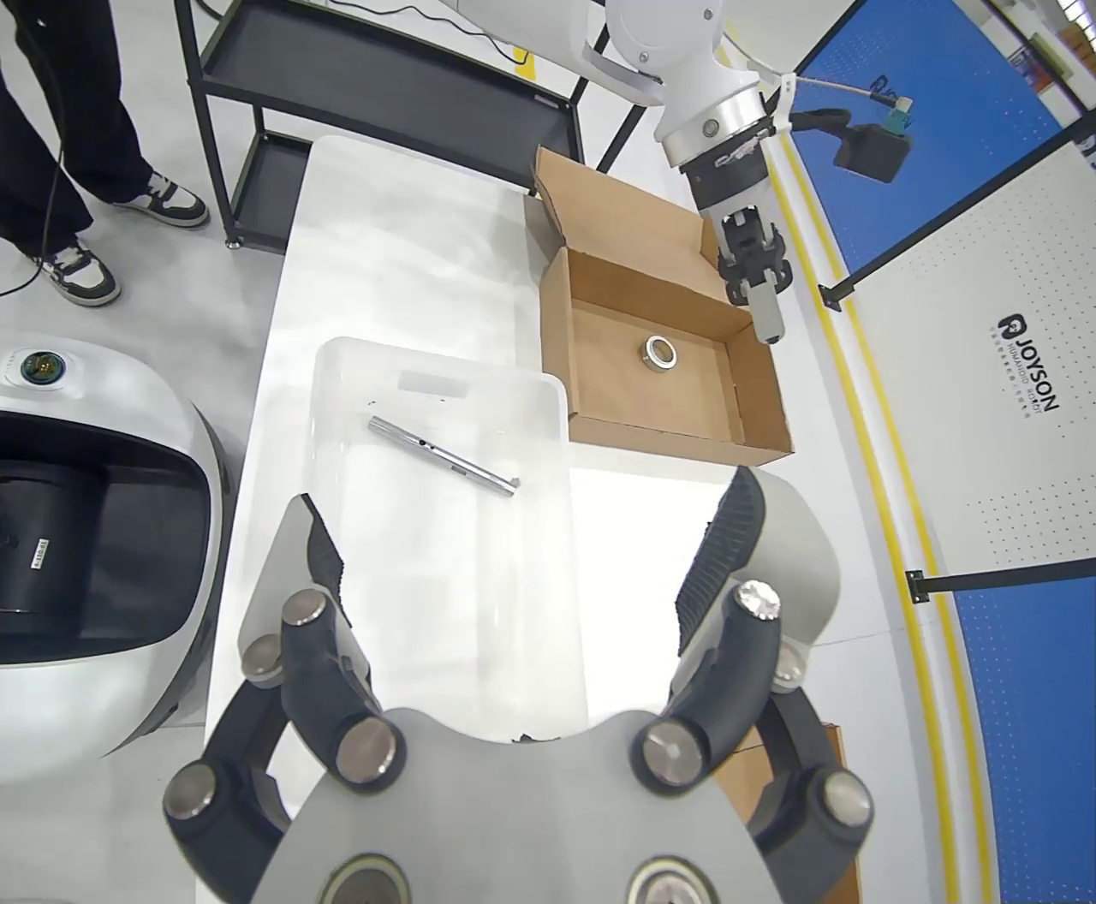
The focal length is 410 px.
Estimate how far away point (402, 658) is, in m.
0.337
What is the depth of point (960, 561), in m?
1.615
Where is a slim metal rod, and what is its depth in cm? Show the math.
Position in the image: (444, 455)
Endpoints: (369, 422), (515, 489)
Size in pixels = √((515 − 369)² + (489 − 422)²) = 161 px
Real size ≈ 15.2 cm
Distance = focal length × real size ÷ size in pixels = 410 × 15.2 ÷ 161 = 38.7 cm
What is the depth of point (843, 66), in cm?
202.6
